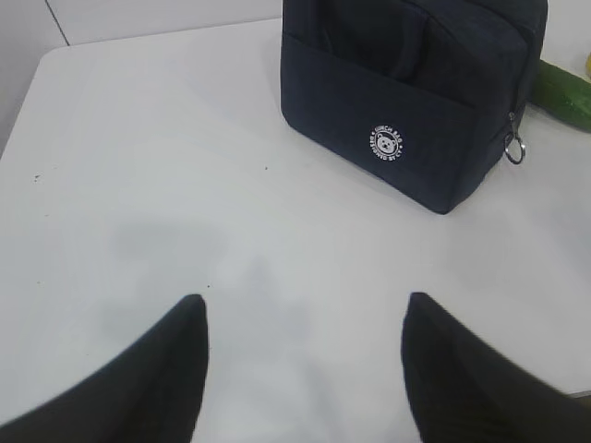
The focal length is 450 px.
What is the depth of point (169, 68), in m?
0.58
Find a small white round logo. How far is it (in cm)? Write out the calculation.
Pixel: (389, 143)
Edge pixels: (386, 125), (386, 160)
Span in the image = 160 - 125 = 35 px
Real span ≈ 3.4 cm
Distance from the camera = focal length · real span / span in the image = 450 · 3.4 / 35 = 43.7 cm
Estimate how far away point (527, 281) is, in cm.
37.6
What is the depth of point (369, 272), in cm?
39.0
